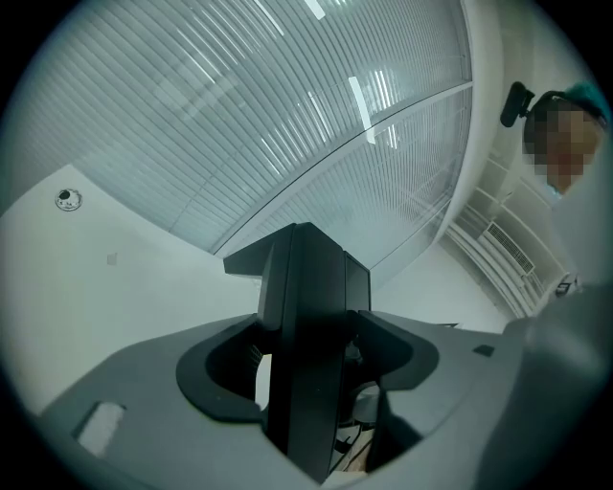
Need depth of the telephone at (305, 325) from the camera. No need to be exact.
9 cm.

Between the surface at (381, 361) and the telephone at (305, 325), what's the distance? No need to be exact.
6 cm.

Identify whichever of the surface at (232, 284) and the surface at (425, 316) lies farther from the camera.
The surface at (425, 316).

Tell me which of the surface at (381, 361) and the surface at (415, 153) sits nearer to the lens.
The surface at (381, 361).

